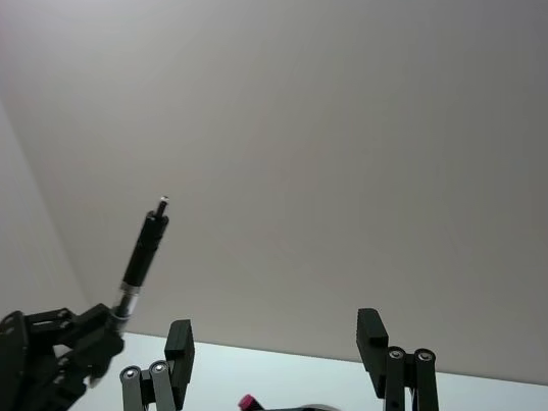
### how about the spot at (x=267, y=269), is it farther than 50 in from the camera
no

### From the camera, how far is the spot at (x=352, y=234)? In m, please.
Close to 0.519 m.

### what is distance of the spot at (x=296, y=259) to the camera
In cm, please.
Its depth is about 58.2 cm.

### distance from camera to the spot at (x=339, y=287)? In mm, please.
Its depth is about 559 mm.

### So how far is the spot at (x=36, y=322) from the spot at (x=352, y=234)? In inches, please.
They're about 14.6 in apart.

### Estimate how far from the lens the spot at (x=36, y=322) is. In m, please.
Estimated at 0.249 m.

